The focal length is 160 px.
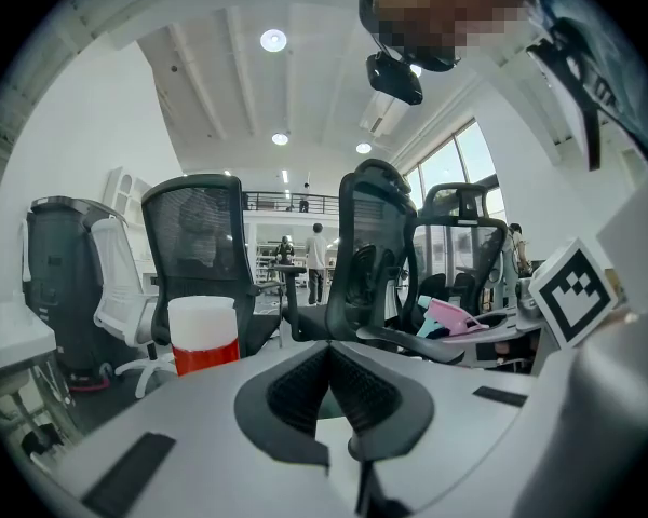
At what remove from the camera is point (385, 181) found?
561 mm

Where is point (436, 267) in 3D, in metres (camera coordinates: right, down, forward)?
(0.547, 0.039, 0.699)

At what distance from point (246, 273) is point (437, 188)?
83.6 centimetres

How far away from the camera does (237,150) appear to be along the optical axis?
4.688 m

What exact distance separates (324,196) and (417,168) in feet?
10.650

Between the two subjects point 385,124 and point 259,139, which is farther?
point 259,139

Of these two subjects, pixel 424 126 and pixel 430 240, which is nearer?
pixel 430 240

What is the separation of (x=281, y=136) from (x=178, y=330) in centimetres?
570.0

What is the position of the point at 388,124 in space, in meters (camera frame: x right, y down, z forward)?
(1.759, -3.718, 3.585)

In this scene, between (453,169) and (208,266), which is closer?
(208,266)

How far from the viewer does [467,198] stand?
525 mm

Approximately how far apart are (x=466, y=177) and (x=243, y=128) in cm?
681.1

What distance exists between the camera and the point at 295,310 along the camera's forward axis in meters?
0.695

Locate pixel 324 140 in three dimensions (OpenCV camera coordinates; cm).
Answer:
(1.2, -400.2, 482.5)

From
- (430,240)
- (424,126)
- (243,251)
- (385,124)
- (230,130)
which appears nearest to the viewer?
(243,251)

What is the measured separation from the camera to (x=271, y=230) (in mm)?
5302

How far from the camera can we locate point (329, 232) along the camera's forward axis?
17.938 ft

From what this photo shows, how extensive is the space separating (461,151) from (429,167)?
1197mm

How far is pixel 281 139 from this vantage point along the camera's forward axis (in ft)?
14.013

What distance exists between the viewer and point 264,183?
17.391ft

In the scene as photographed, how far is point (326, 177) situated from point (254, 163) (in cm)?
257.7

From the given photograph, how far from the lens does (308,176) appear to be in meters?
5.318

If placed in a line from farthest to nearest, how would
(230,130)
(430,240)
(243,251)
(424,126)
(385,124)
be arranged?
(230,130) → (385,124) → (424,126) → (430,240) → (243,251)
